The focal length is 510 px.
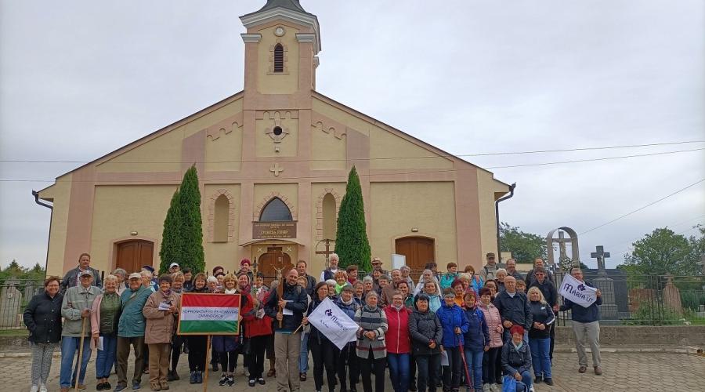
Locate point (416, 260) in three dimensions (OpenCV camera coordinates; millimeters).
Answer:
(2214, 2241, 17656)

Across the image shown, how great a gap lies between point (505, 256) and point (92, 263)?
25369 mm

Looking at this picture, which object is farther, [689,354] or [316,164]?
[316,164]

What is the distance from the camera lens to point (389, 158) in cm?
1822

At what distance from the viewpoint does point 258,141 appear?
1881 centimetres

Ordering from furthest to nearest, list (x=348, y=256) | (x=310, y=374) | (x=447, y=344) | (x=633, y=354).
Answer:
(x=348, y=256)
(x=633, y=354)
(x=310, y=374)
(x=447, y=344)

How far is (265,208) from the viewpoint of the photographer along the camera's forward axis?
60.3ft

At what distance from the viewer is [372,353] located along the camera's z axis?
23.2 ft

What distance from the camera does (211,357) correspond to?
29.4ft

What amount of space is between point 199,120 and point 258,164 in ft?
9.37

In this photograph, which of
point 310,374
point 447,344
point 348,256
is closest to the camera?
point 447,344

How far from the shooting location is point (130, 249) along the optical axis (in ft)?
59.6

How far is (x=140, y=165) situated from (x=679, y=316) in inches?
681

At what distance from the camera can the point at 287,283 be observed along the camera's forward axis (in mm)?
7648

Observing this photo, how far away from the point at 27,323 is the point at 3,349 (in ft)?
17.3

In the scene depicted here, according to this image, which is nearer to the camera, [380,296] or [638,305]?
[380,296]

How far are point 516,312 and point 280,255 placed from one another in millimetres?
11058

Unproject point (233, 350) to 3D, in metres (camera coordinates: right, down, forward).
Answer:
(-1.87, 2.42, 8.01)

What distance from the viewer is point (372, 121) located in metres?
18.6

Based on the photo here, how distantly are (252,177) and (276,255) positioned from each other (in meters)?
2.97

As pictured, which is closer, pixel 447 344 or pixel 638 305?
pixel 447 344

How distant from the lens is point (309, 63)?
19641 millimetres

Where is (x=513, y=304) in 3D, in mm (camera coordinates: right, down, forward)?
(2541, 1713, 8039)
